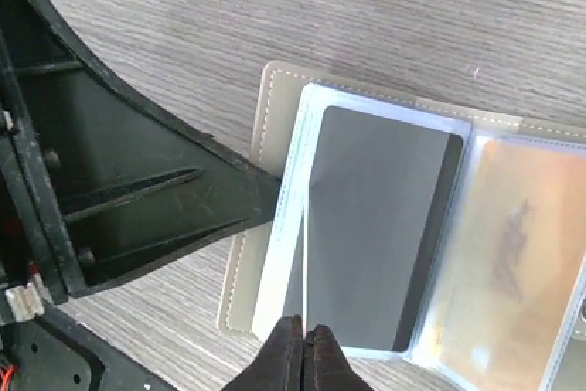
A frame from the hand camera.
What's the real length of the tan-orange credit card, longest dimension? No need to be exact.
roughly 0.09 meters
